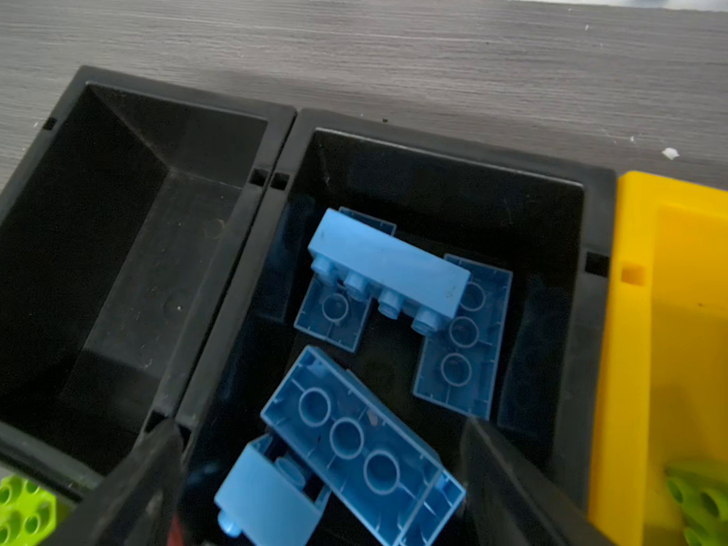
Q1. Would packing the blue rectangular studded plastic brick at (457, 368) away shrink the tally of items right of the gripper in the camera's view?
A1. yes

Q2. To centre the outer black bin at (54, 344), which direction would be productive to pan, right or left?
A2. left

